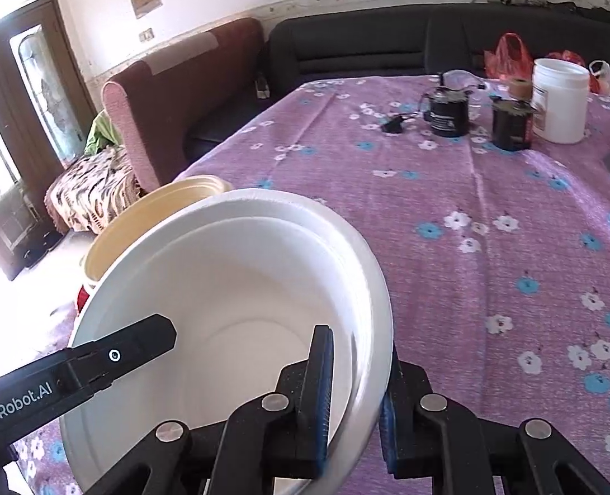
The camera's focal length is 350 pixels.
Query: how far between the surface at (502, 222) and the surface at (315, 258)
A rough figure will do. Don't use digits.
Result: Twenty-four centimetres
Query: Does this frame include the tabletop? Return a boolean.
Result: True
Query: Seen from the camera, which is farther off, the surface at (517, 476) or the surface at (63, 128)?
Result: The surface at (63, 128)
